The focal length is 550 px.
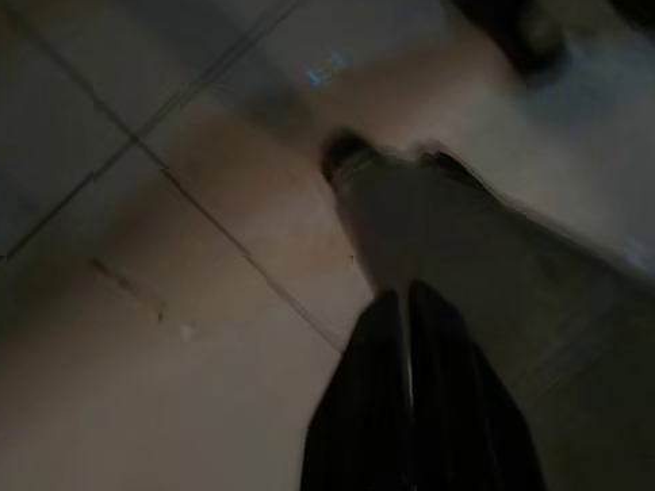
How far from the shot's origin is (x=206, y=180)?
0.649 meters

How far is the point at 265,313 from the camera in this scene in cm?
71.5

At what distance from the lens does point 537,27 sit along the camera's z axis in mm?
598

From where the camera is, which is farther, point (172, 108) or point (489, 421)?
point (172, 108)

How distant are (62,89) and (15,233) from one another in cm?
18.2

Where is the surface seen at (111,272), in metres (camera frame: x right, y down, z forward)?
(-0.262, 0.033, 0.681)

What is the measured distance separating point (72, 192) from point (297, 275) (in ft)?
0.923

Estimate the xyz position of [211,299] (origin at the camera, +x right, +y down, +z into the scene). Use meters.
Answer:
(-0.145, 0.068, 0.701)

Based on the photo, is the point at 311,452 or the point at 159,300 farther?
the point at 159,300

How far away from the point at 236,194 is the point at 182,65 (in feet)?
0.512

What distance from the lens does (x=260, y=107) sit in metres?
0.627

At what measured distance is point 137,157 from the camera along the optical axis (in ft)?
2.076

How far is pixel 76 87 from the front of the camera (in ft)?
1.978

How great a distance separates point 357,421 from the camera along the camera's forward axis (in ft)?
0.250

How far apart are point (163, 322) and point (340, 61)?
39.2 centimetres

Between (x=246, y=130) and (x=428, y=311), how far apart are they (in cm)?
57.2

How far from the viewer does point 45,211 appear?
25.53 inches

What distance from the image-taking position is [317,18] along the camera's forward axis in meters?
0.602

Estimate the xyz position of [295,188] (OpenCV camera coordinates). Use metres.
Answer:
(-0.037, -0.069, 0.663)

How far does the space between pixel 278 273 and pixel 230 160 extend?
0.510 ft

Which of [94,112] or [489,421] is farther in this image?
[94,112]
